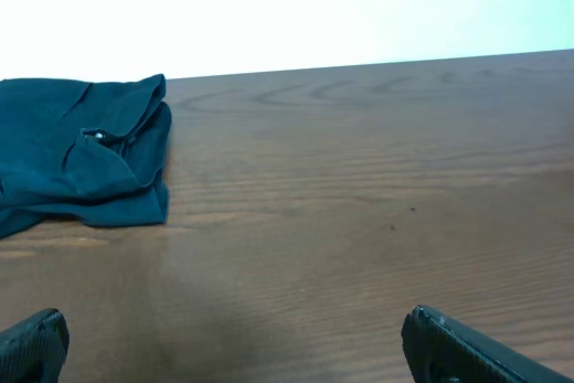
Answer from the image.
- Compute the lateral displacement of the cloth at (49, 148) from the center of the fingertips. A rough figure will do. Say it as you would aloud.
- eighteen centimetres to the left
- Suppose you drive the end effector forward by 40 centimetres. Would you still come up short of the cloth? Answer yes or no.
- no
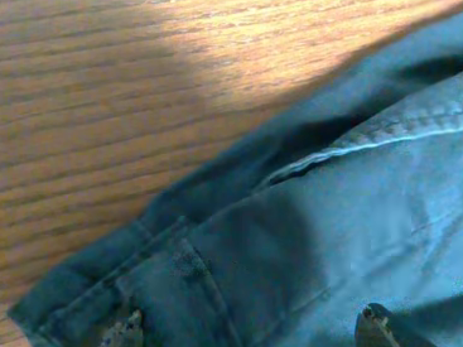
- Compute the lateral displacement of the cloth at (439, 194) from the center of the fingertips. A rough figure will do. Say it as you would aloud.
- six centimetres to the right
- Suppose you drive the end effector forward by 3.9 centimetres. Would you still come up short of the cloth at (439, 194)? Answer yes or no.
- yes
